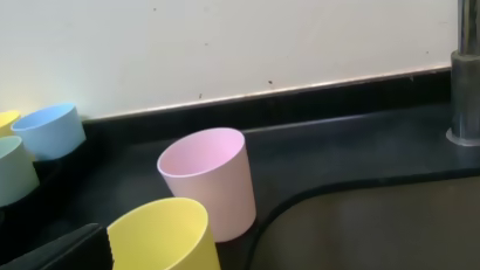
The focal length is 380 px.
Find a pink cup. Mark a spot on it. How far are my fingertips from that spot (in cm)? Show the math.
Where the fingertips would meet: pixel (296, 256), depth: about 9.7 cm
Pink cup: pixel (216, 188), depth: about 31.2 cm
Forward = object depth - fingertip depth = 31.2 - 9.7 = 21.5 cm
Right of the fingertips: about -6.5 cm
Down from the fingertips: about 2.1 cm
Distance = sqrt(forward^2 + right^2 + down^2) = sqrt(21.5^2 + (-6.5)^2 + 2.1^2) = 22.6 cm
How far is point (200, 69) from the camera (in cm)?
51.5
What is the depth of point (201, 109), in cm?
52.3
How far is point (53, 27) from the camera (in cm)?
50.6
